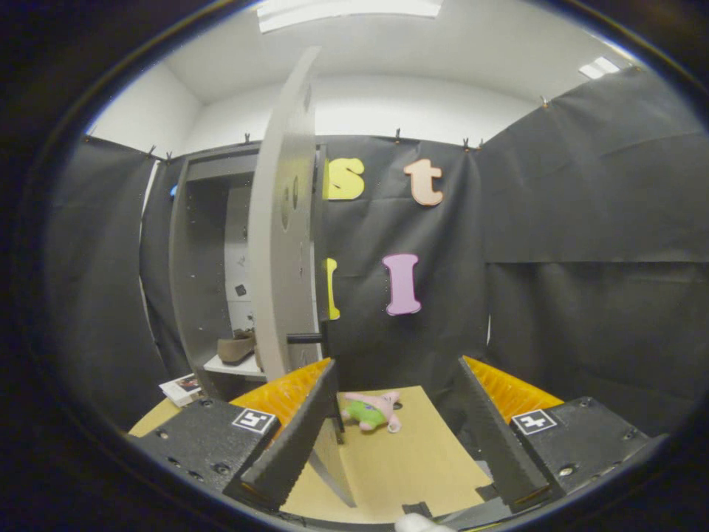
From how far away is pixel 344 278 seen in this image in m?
0.964

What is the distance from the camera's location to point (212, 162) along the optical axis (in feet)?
1.548

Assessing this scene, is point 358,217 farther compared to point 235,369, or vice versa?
point 358,217

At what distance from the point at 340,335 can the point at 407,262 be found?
0.446 meters

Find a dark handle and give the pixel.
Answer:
(306,338)

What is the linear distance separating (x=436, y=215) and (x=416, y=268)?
281 millimetres

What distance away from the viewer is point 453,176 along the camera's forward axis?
0.958 metres

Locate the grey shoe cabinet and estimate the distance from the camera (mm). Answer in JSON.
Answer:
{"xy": [198, 258], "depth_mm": 575}

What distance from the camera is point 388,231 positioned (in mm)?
967

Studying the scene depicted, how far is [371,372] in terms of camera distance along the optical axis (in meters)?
0.962

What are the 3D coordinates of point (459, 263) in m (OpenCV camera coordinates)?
(0.454, -0.014, 0.971)

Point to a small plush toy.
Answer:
(373, 411)

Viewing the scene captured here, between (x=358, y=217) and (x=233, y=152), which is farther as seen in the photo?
(x=358, y=217)

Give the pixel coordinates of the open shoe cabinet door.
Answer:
(284,221)

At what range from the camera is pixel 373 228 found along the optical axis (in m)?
0.965

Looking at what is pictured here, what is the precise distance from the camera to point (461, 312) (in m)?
0.966

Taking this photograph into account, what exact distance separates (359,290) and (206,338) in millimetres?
625

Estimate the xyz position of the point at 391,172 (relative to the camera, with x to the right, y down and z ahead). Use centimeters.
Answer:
(15.1, -47.4, 96.8)

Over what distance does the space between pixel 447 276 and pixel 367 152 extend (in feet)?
2.423

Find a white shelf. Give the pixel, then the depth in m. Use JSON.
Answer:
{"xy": [232, 365], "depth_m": 0.536}

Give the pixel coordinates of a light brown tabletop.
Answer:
(402, 465)

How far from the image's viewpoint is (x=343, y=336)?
96.3cm

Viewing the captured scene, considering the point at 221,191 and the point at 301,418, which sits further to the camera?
the point at 221,191
